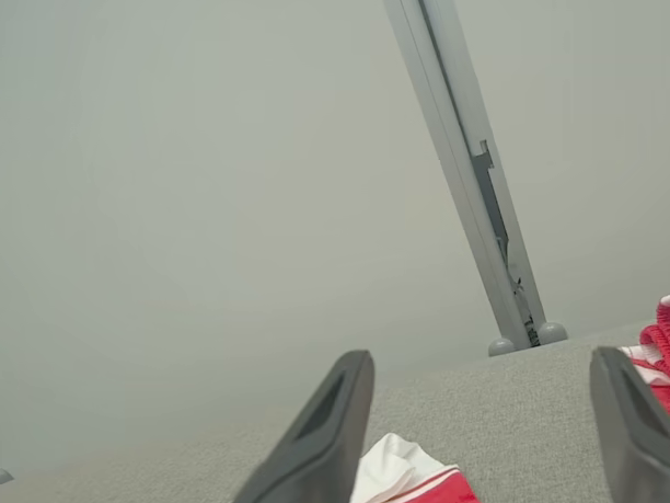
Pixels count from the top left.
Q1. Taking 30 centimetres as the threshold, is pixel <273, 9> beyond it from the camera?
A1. Yes

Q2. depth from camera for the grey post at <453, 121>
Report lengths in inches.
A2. 25.3 inches

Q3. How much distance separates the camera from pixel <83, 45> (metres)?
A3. 0.752 metres

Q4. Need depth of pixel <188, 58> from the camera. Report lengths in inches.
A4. 28.2 inches

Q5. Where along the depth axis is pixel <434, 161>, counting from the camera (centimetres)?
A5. 66.3 centimetres

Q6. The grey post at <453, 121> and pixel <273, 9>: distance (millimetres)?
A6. 240 millimetres

